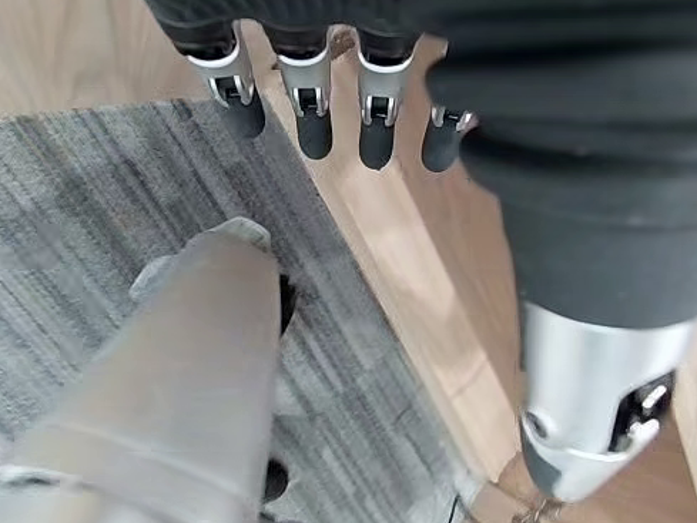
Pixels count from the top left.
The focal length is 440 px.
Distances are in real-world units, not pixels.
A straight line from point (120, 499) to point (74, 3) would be 285 mm long.
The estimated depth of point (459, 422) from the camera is 806 mm.
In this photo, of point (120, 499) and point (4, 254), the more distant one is point (4, 254).
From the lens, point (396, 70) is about 133 mm away.
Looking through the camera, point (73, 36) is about 317 mm away.
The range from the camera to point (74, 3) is 272 mm.
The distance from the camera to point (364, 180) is 674 mm.
